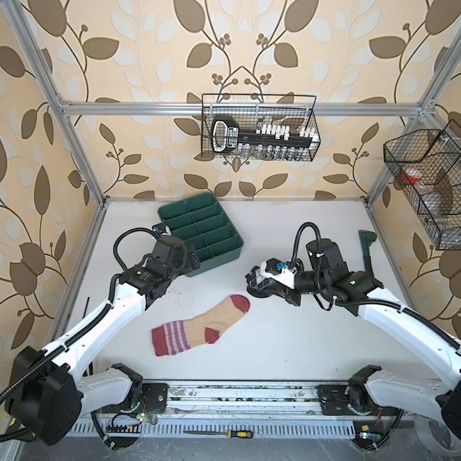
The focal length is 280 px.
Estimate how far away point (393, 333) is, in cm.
50.4
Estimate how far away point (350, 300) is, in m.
0.562
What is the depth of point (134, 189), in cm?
122.3
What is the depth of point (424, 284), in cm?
93.6
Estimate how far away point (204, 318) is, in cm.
88.7
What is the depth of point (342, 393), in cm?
75.5
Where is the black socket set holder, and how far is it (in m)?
(226, 136), 0.851 m
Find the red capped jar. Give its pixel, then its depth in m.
(413, 176), 0.817 m
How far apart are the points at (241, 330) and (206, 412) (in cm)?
24.2
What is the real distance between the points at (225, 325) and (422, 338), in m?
0.531
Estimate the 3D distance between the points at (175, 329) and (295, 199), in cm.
75.0
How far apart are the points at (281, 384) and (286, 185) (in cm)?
75.0
